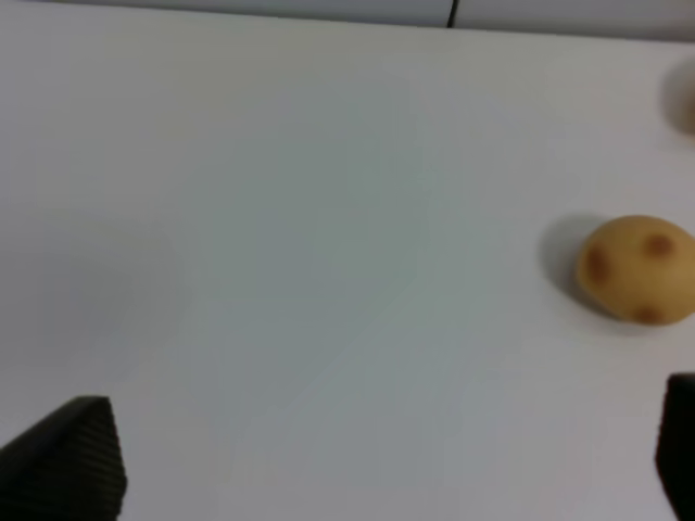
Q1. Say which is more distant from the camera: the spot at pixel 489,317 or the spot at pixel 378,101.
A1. the spot at pixel 378,101

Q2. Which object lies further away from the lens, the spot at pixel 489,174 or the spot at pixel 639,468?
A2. the spot at pixel 489,174

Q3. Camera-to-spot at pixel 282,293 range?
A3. 16 inches

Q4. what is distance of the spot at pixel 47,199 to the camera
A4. 17 inches

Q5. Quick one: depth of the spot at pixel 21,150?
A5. 17 inches

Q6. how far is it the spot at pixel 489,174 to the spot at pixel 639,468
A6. 8 inches

